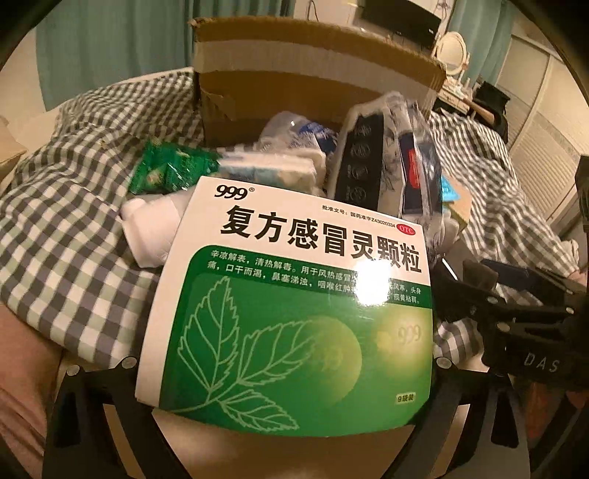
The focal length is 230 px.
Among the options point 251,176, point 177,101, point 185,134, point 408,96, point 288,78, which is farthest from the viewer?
point 177,101

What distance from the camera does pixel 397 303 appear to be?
0.066 metres

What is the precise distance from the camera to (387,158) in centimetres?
12.2

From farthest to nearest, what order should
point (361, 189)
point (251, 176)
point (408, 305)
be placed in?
point (361, 189), point (251, 176), point (408, 305)

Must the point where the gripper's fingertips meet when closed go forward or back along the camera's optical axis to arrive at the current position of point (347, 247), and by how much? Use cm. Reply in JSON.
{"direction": "back", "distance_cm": 5.7}

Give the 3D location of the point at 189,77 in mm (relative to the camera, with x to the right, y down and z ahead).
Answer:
(-194, -353, 325)

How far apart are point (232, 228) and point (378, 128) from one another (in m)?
0.121

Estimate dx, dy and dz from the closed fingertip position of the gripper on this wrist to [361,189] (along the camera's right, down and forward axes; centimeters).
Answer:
(4.8, -7.4, 0.4)

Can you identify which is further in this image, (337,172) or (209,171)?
(209,171)

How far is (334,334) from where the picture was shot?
60mm

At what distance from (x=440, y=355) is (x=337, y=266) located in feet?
0.428

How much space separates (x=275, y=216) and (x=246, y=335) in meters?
0.040

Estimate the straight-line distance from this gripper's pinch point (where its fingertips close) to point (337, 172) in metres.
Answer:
0.096

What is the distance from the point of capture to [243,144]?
0.700 feet

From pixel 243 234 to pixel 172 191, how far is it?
0.139 meters

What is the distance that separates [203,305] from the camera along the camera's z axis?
6.0cm

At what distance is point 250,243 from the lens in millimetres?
70

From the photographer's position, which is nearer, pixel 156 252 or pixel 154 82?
pixel 156 252

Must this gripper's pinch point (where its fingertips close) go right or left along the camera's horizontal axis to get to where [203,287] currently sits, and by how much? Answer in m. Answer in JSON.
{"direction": "left", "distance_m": 0.023}

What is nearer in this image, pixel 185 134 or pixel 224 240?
pixel 224 240

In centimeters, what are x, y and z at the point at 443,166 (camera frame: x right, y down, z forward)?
(25.5, -13.8, 28.0)

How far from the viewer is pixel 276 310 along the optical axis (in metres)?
0.061

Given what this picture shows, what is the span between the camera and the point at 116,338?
8.7 centimetres

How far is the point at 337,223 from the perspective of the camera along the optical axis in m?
0.077

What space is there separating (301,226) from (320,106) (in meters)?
0.177

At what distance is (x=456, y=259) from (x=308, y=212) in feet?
0.435

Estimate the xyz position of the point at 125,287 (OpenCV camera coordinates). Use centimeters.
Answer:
(-9.6, 2.1, 11.1)
